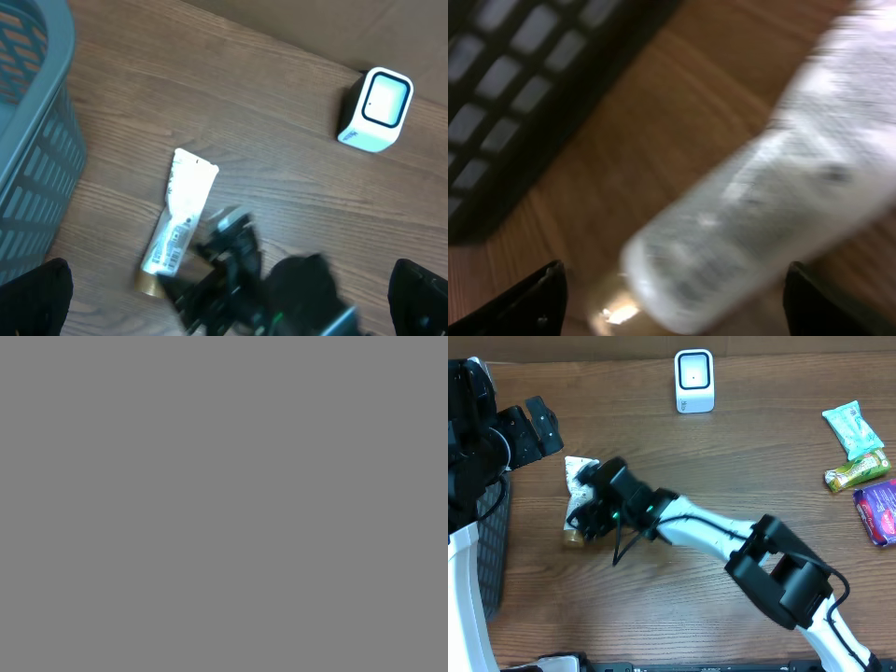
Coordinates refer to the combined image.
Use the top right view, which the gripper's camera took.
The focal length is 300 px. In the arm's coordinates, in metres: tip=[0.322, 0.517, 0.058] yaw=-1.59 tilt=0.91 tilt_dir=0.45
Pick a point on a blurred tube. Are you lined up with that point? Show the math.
Blurred tube: at (799, 187)
Spot straight below the gripper: (696, 278)
Error right in the picture: about 0.037 m
Error up in the picture: about 0.030 m
Picture right, in the arm's axes = (cos(yaw), sin(yaw)) = (cos(-1.59), sin(-1.59)) = (-0.019, -1.000)
Picture up, in the arm's axes = (-sin(yaw), cos(yaw)) = (1.000, -0.019)
Move = error right * picture right + error up * picture up = 0.037 * (-0.019, -1.000) + 0.030 * (1.000, -0.019) = (0.029, -0.038) m
Target = tip + move = (0.322, 0.517) + (0.029, -0.038) = (0.351, 0.479) m
Distance to move = sqrt(0.029^2 + (-0.038)^2) = 0.048 m
Lined up (within 0.02 m)? 0.048 >= 0.02, so no
